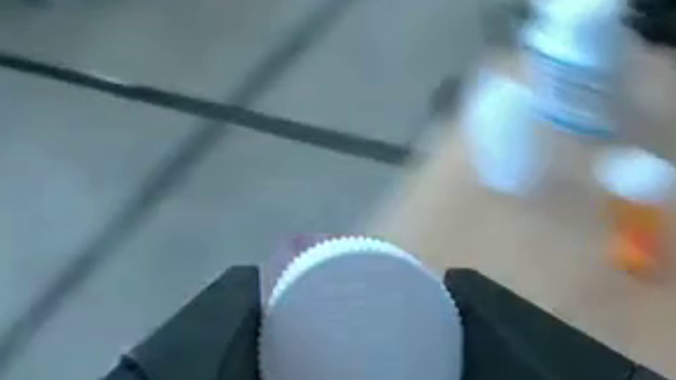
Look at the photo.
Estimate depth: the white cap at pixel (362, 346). 9.5 cm
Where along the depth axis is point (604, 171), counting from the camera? 44.0 cm
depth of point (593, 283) 38.9 cm
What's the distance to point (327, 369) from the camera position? 9.4 cm
